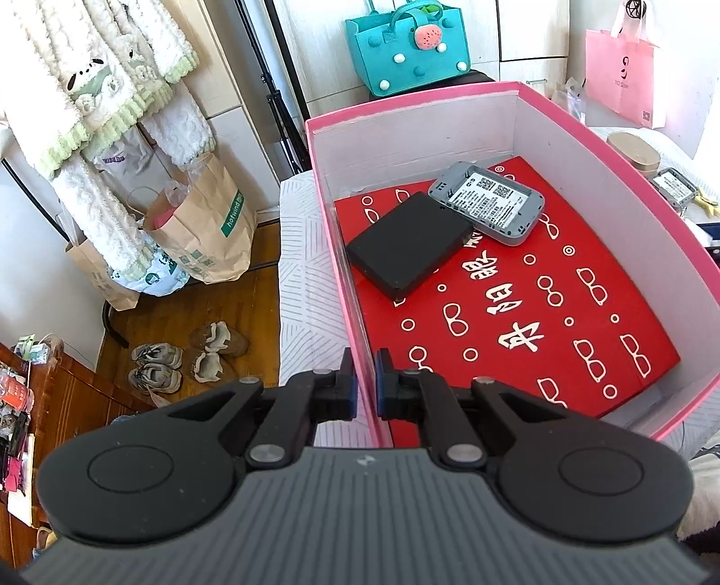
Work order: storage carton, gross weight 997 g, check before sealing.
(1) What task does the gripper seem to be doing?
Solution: It seems to be picking up or placing objects in an open box.
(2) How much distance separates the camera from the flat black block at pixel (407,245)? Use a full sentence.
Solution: The flat black block at pixel (407,245) sits 25.4 cm from the camera.
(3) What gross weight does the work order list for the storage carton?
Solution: The work order lists a gross weight of 997 g.
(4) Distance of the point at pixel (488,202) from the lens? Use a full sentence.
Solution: The estimated depth of the point at pixel (488,202) from the camera is 27.1 cm.
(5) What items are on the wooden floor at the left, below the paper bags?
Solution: Two pairs of shoes
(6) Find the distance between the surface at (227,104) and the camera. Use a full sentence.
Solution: The depth of the surface at (227,104) is 92.6 cm.
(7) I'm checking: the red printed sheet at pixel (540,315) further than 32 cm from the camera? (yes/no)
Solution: No.
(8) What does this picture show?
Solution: A gripper reaches over a pink-rimmed box with a red printed bottom, holding a black block and a grey labelled device, in a room with bags, shoes and hanging clothes.
